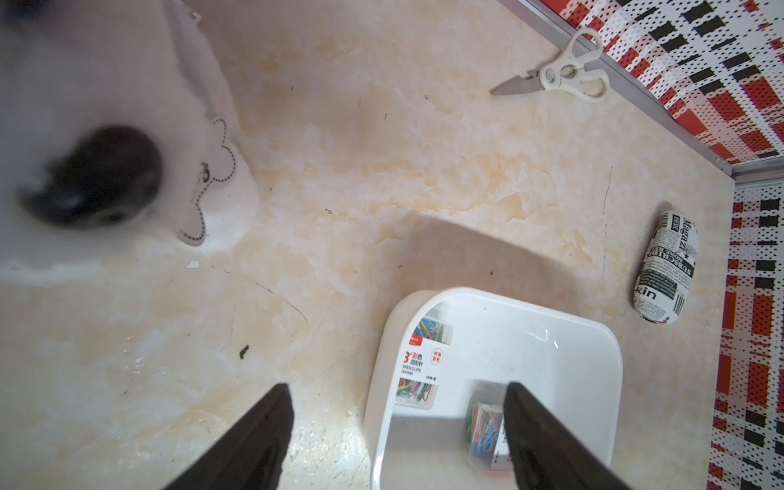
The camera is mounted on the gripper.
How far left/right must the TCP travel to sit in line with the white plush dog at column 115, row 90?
Left: 5.0cm.
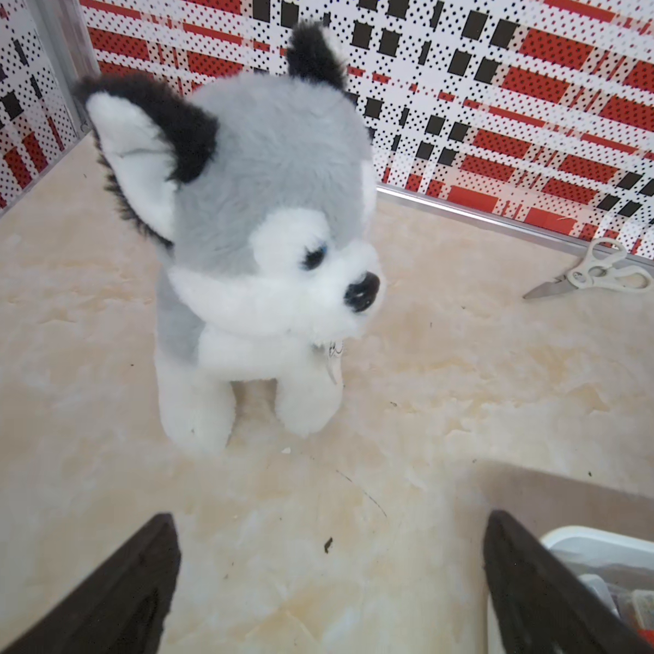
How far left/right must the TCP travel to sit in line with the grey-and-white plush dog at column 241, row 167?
Left: 3.0cm.
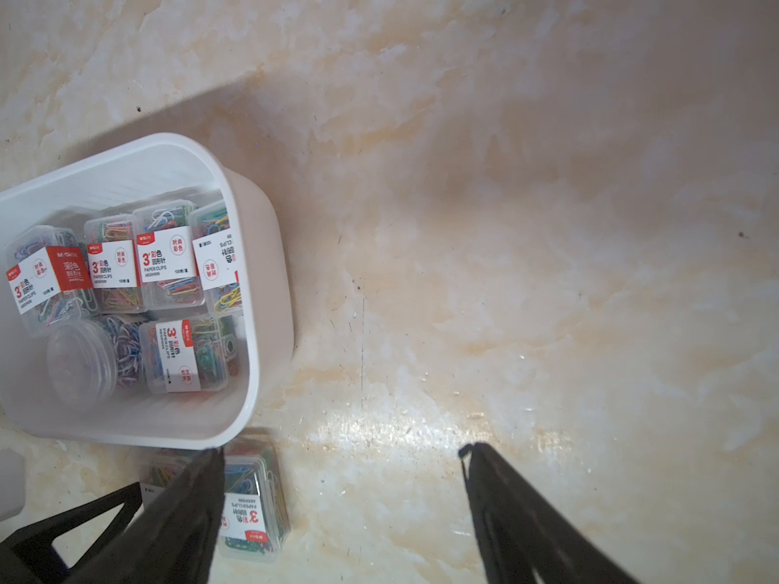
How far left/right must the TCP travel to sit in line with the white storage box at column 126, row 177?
Left: 13.9cm.
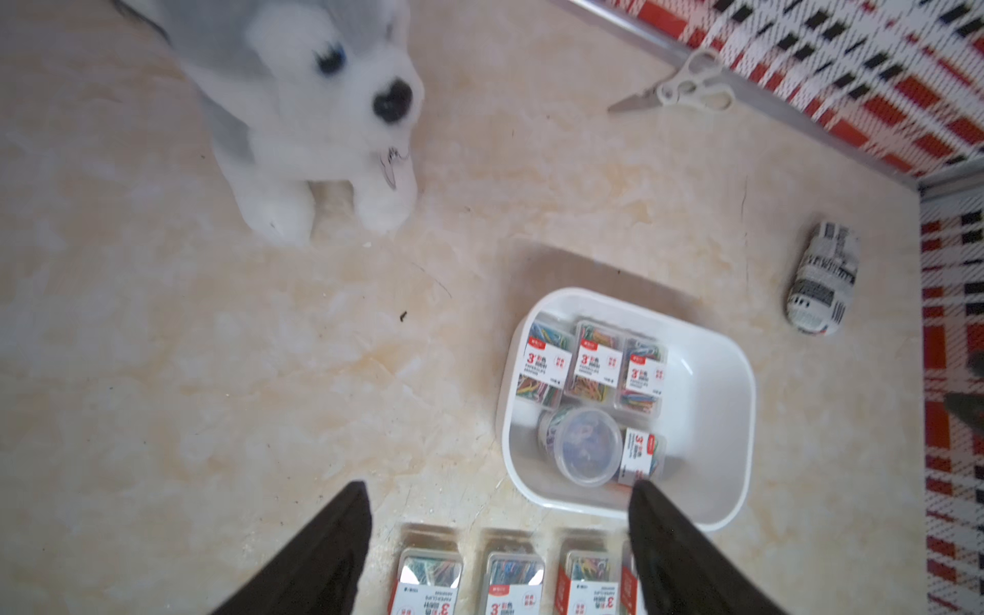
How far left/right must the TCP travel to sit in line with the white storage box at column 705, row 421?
Right: 22.2cm.
